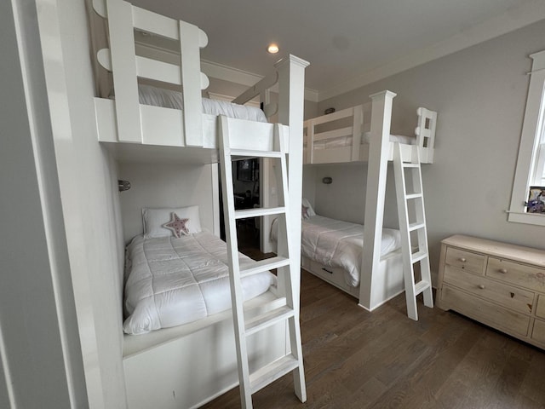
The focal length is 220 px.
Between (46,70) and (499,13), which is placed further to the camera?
(499,13)

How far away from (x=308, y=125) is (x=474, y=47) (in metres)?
1.82

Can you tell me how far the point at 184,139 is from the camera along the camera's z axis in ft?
3.39

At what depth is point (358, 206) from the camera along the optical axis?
11.4 feet

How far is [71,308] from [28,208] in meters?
0.19

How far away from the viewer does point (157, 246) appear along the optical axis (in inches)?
85.2

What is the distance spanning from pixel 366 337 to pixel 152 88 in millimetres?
2303

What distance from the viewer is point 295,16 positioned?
6.83 feet

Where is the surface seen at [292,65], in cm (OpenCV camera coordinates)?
(12, -80, 127)

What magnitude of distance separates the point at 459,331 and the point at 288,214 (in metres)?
1.96

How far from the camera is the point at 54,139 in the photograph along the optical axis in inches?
14.7

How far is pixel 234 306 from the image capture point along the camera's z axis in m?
1.11

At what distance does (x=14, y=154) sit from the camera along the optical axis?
0.34 meters

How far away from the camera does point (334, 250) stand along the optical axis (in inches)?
100

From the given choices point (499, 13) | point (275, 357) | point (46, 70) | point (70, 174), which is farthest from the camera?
point (499, 13)

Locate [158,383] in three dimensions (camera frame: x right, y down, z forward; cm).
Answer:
(-59, 92, 114)

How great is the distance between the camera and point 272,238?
3621 millimetres

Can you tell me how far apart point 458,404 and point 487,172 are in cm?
208

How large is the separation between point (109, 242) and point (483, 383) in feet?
7.89

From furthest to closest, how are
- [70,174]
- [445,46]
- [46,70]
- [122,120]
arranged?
[445,46]
[122,120]
[70,174]
[46,70]

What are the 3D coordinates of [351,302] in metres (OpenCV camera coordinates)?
(0.84, 1.04, 2.35)

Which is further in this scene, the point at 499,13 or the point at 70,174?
the point at 499,13

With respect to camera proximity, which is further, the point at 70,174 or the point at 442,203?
the point at 442,203
